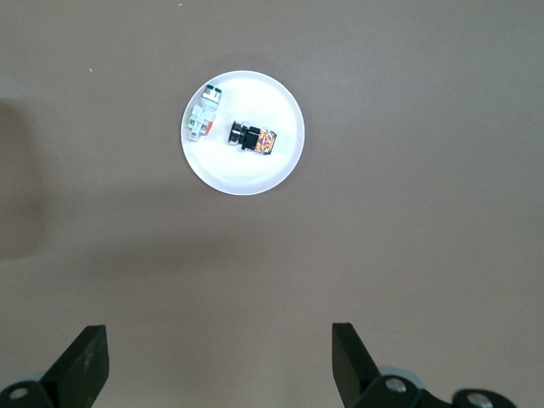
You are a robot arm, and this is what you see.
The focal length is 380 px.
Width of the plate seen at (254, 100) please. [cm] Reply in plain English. About 18.4cm, judging by the image.
